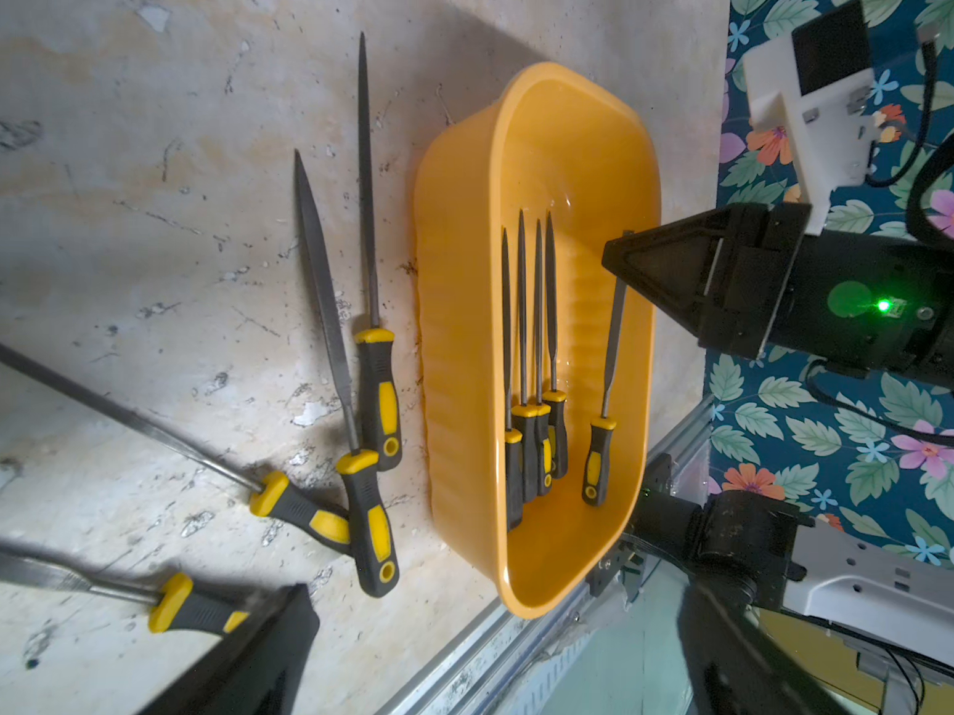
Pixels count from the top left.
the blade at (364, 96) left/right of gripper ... left
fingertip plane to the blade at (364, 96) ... 0.149 m
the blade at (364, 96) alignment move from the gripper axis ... left: 0.060 m and up: 0.107 m
